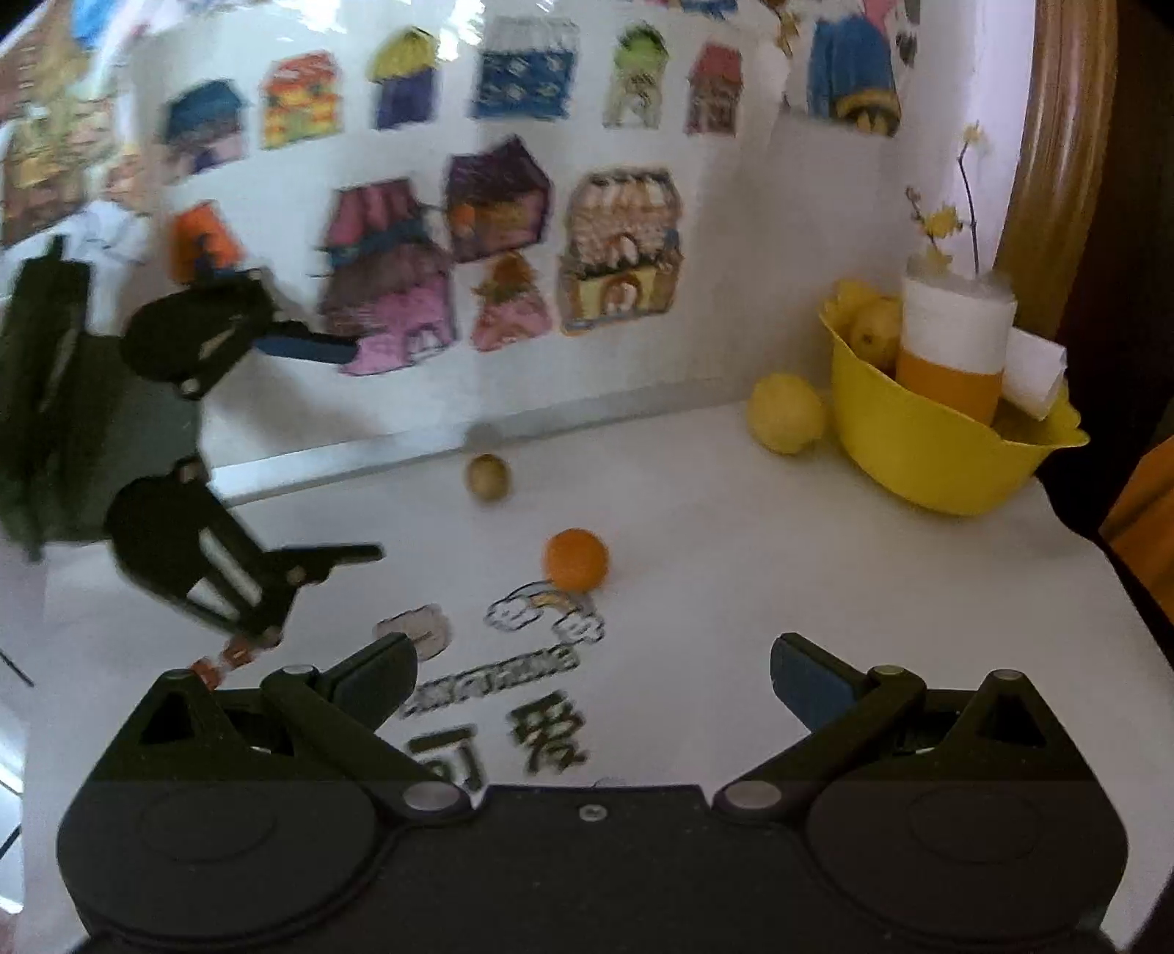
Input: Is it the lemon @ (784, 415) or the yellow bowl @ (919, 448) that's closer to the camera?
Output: the yellow bowl
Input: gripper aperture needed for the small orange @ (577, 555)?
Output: 3.3 centimeters
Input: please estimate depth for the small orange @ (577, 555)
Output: 27.5 centimeters
